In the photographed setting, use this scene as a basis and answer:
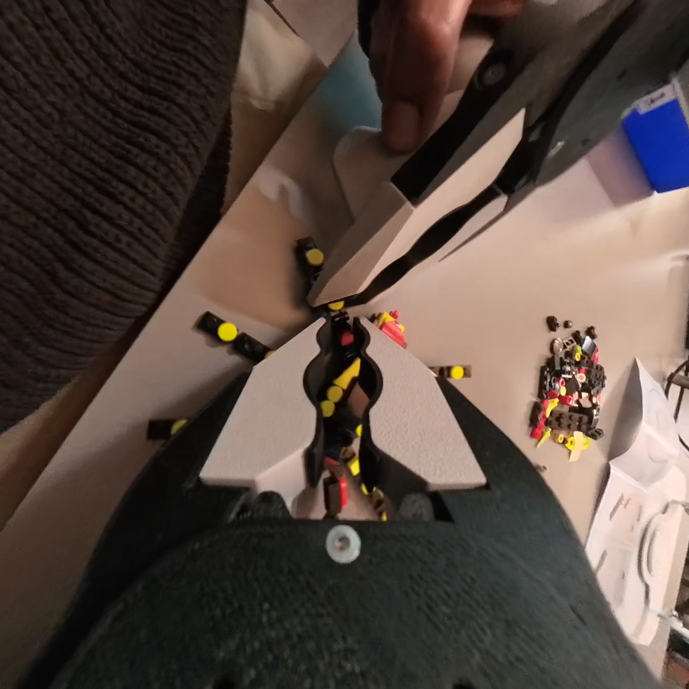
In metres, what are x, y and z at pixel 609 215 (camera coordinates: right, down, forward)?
(0.275, -0.134, 0.300)

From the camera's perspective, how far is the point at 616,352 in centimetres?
31.6

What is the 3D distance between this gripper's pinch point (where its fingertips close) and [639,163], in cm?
42.2

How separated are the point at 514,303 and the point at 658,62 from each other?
0.15 m

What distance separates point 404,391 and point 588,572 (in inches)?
2.02

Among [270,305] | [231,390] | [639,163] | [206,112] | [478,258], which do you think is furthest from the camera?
[639,163]

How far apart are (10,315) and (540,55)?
16.1 cm

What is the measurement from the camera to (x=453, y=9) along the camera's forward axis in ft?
0.28

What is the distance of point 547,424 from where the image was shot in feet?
0.84

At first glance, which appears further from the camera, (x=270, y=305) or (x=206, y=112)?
(x=270, y=305)

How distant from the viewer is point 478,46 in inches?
4.07

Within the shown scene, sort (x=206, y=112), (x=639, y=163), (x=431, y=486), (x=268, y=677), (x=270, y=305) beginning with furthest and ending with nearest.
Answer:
(x=639, y=163), (x=270, y=305), (x=206, y=112), (x=431, y=486), (x=268, y=677)

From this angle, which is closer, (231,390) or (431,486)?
(431,486)

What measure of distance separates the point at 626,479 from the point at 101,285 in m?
0.49

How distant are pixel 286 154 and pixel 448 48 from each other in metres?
0.08

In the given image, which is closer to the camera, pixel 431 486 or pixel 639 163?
pixel 431 486

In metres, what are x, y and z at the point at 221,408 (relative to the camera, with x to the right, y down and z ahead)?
(-0.034, 0.018, 0.081)

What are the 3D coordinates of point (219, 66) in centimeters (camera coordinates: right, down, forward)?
(-4.7, -10.5, 10.9)

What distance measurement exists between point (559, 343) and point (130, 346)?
312mm

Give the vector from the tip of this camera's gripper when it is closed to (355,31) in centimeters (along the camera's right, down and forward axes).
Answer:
(0.6, -15.9, 0.8)

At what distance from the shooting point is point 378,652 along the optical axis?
39 mm

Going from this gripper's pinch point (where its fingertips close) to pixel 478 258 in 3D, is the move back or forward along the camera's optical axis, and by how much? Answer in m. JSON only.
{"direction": "forward", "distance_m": 0.061}

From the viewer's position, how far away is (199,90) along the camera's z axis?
0.343ft

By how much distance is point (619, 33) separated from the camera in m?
0.07

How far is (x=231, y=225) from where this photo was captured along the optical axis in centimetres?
13.5

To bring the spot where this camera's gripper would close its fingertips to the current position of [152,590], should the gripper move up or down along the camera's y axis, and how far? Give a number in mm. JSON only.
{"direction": "down", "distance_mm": 52}

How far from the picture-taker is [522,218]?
0.770 ft
